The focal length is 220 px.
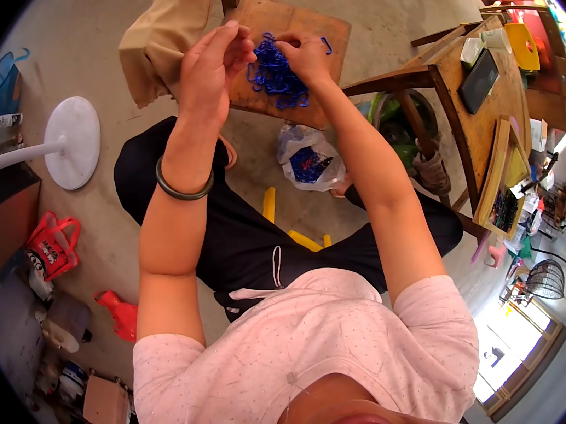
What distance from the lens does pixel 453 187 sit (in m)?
0.986

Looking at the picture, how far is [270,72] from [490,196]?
58.9 cm

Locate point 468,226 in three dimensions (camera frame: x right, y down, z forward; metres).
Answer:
(0.565, 0.049, 0.483)

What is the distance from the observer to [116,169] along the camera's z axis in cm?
25.0

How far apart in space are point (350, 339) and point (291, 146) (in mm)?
480

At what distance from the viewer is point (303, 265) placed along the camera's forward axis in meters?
0.410

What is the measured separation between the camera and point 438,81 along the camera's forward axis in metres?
0.270

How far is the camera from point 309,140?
0.533 meters

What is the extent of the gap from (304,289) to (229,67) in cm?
36.0

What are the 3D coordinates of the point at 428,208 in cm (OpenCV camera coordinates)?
(43.7, -1.0, 55.3)

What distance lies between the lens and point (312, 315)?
0.787 feet

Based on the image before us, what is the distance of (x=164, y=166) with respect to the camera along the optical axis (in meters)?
0.203

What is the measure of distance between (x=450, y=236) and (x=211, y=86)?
26.88 inches

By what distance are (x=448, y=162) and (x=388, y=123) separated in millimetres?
640

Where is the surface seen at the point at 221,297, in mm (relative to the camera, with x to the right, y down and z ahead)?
(-122, 168, 394)

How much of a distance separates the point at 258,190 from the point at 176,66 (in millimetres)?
612

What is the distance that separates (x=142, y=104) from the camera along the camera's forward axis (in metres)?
0.208

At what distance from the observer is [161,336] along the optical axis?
0.597ft
